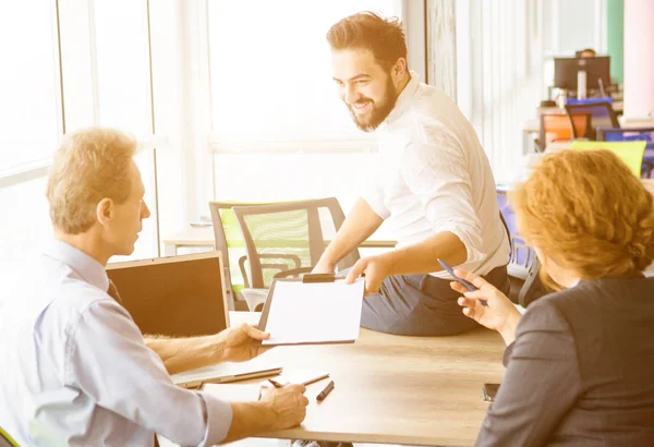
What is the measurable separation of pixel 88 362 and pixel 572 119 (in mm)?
7962

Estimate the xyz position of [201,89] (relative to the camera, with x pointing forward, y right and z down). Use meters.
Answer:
(6.84, -1.00, -1.06)

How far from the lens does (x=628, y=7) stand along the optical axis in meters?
10.9

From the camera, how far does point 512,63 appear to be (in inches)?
472

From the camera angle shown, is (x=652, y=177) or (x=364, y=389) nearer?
(x=364, y=389)

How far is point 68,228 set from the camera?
6.10 ft

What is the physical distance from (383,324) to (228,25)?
184 inches

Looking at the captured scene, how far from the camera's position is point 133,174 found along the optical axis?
1926 millimetres

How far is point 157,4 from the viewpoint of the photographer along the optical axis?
21.2ft

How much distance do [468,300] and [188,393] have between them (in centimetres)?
81

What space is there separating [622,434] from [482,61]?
8.32 metres

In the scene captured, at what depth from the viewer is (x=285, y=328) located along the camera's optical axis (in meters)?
2.25

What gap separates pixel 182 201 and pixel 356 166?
56.2 inches

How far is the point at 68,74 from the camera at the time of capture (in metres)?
4.76

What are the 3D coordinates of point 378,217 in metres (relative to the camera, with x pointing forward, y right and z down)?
(3.21, 0.19, -0.02)

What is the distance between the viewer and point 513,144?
11.8 metres

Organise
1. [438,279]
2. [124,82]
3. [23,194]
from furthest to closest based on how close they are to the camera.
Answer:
[23,194], [124,82], [438,279]

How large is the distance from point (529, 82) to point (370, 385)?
1281 centimetres

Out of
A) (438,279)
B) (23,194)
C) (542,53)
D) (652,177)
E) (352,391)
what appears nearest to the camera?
(352,391)

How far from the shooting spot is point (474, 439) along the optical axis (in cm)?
193

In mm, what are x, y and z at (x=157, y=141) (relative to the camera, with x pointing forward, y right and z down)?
(6391, -1252, -608)

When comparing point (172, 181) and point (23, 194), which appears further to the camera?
point (23, 194)

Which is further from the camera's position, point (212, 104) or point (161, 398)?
point (212, 104)
